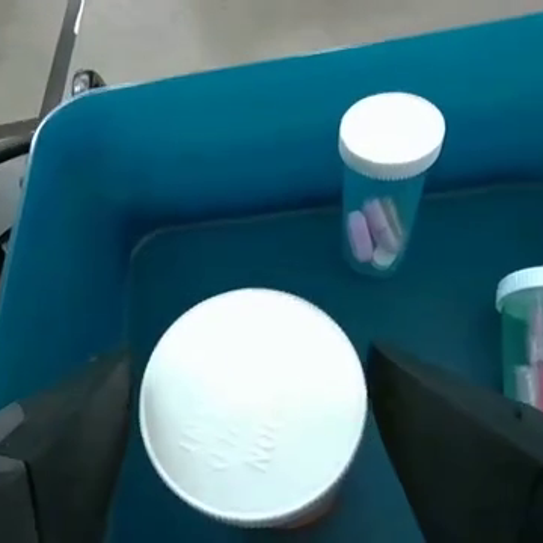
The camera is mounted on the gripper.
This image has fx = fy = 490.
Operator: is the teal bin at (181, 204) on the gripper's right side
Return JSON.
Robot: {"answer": false}
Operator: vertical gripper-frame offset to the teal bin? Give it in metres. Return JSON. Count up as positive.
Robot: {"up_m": 0.015}
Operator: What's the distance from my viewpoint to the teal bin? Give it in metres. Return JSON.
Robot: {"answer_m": 0.198}
